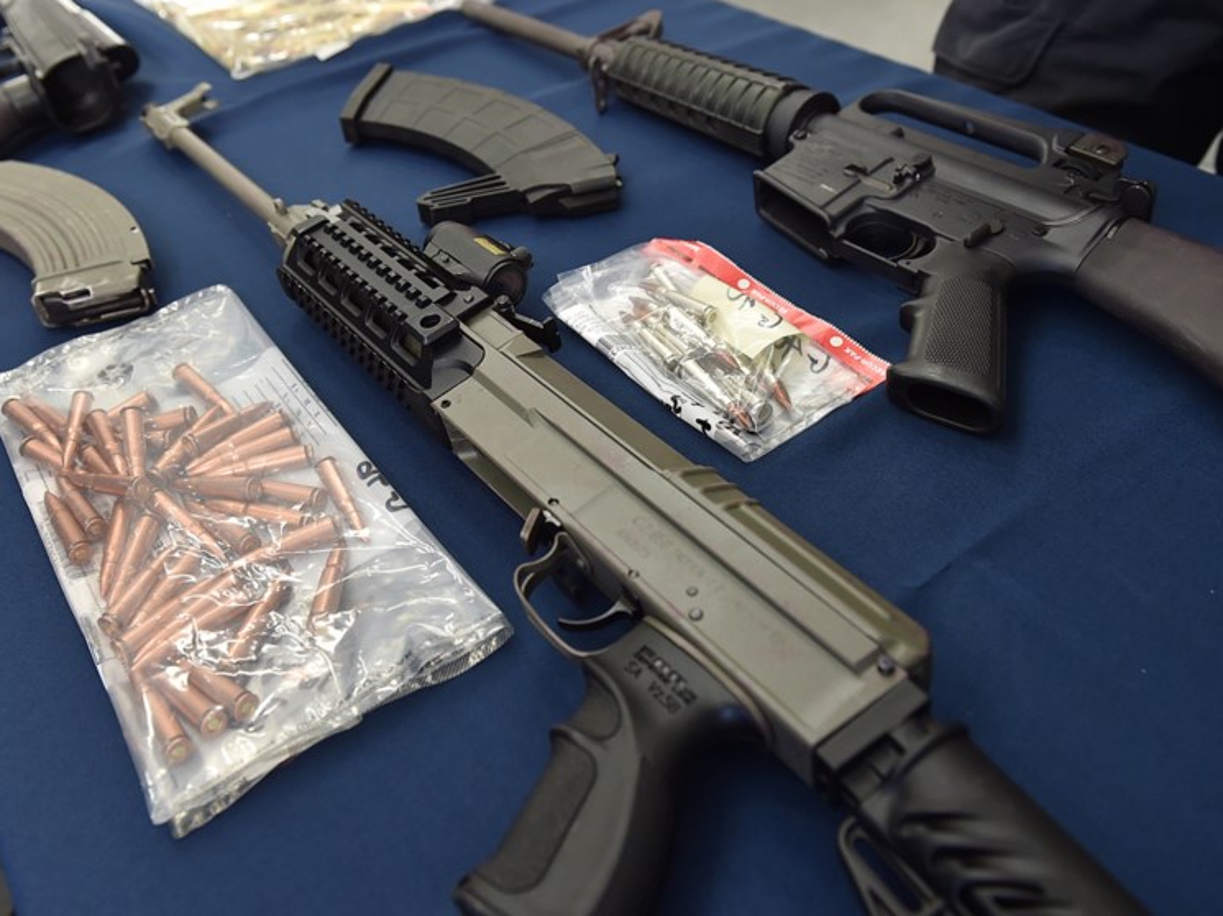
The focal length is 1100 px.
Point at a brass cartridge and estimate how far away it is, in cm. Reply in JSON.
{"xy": [256, 511], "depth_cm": 62.7}
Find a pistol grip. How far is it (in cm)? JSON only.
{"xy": [956, 345], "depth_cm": 62.6}
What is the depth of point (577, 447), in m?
0.569
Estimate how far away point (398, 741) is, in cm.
53.5
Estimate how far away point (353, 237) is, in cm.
71.7
